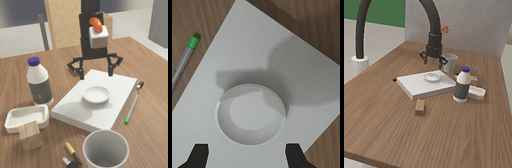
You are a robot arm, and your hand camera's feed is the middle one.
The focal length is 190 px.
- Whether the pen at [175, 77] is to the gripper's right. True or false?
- false
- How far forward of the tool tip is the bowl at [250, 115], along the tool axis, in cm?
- 6.3 cm
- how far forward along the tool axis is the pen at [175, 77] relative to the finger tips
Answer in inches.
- 3.6 in
